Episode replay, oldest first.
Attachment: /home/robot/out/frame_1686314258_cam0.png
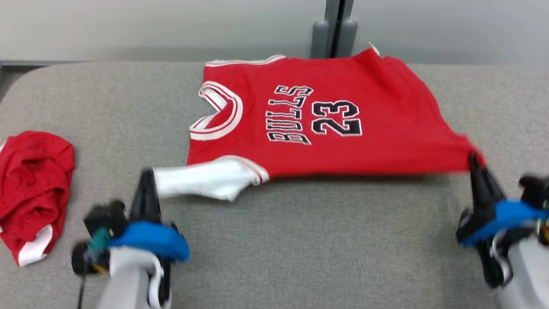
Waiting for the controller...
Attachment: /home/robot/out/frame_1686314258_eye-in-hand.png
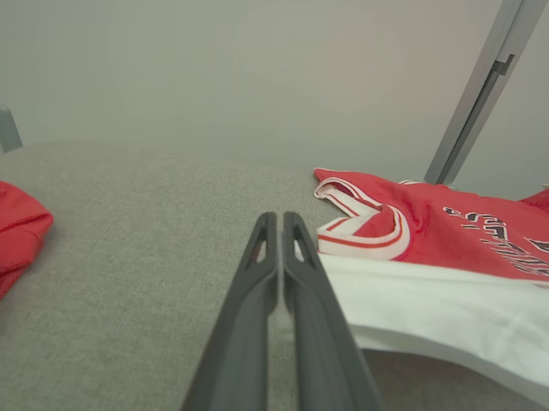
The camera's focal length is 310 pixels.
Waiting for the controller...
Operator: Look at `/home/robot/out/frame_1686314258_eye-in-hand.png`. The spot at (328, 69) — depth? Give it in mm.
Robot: 555 mm
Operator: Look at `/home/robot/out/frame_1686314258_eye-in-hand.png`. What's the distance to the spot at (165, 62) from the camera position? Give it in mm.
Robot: 600 mm
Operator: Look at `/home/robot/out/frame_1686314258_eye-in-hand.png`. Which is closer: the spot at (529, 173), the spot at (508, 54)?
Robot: the spot at (508, 54)
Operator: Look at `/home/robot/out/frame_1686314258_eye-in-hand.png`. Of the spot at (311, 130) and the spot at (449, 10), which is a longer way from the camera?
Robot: the spot at (311, 130)
